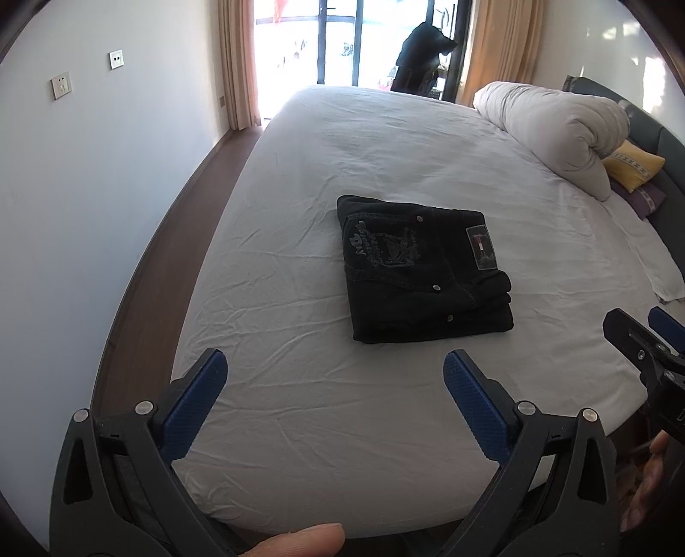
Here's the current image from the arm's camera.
1. Find the depth of the spot at pixel (x=183, y=274).
approximately 111.0 centimetres
2. Point to a white bed sheet, then give the depth in centimetres.
(x=325, y=411), 23.4 centimetres
3. hey which is further back, the spot at pixel (x=277, y=309) or the spot at pixel (x=307, y=100)
the spot at pixel (x=307, y=100)
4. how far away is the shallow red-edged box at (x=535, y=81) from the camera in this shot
not in view
